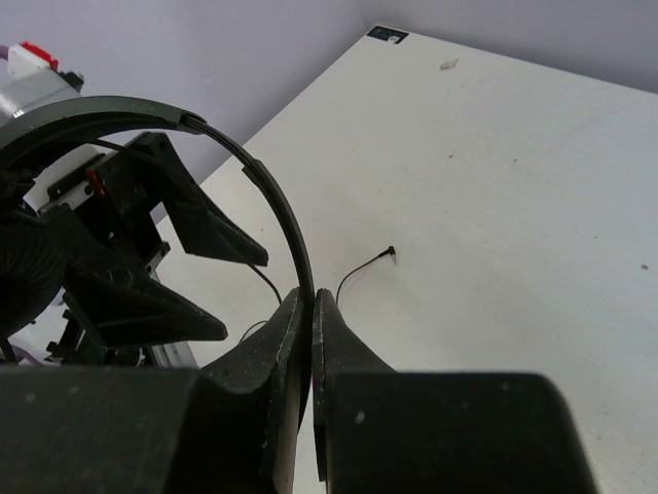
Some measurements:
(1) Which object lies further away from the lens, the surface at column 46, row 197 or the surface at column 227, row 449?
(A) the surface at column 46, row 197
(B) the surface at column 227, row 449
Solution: A
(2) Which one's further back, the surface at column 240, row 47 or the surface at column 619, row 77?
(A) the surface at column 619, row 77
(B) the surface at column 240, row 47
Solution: B
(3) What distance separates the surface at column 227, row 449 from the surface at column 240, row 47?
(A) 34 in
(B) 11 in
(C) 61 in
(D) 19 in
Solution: A
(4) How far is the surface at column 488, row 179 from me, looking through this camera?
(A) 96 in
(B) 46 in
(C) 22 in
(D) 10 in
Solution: C
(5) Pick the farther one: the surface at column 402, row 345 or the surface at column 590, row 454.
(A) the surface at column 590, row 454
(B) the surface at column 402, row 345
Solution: B
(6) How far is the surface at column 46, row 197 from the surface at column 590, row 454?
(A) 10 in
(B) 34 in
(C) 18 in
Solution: C
